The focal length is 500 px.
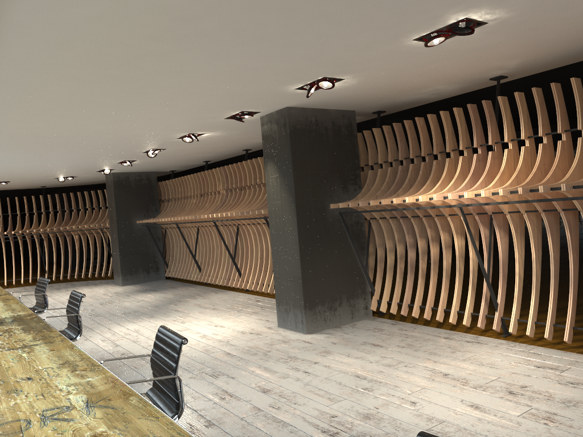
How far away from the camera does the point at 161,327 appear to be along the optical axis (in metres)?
3.22

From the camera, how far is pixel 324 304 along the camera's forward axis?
6.31m

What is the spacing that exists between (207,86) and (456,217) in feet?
10.4

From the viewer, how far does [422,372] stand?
444cm

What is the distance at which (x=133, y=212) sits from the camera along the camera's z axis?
41.1 ft

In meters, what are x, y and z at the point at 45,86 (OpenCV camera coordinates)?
(-2.14, -1.07, 4.39)

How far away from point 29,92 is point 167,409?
3.21 metres

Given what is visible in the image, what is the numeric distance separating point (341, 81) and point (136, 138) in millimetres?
3734

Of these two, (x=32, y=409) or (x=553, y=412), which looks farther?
(x=553, y=412)

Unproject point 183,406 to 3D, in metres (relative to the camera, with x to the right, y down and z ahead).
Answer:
(-0.59, 1.08, 2.78)

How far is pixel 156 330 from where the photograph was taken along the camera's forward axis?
7.02m

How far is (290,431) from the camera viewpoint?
3.51 m

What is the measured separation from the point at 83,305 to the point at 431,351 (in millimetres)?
7282

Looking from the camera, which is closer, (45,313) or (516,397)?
(516,397)

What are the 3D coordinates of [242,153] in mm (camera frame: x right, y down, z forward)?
(-1019, -1183, 10565)

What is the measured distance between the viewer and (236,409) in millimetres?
3972

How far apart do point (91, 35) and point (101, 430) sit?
2474 mm

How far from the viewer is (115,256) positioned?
1253cm

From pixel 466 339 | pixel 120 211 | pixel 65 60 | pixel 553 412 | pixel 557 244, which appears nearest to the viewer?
pixel 553 412

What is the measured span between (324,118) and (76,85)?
10.1 ft

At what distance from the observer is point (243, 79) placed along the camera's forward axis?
4.72m

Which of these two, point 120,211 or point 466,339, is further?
point 120,211

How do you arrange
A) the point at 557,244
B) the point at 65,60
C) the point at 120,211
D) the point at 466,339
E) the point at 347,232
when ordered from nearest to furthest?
1. the point at 65,60
2. the point at 557,244
3. the point at 466,339
4. the point at 347,232
5. the point at 120,211
